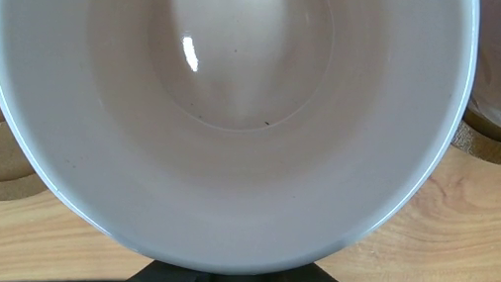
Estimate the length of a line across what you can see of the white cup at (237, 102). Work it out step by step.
True size ≈ 10.0 cm
Opposite edges: (0, 102), (465, 102)
Size in the image = 465 - 0 = 465 px
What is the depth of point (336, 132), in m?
0.112
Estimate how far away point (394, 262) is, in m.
0.187
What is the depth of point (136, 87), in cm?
12.1
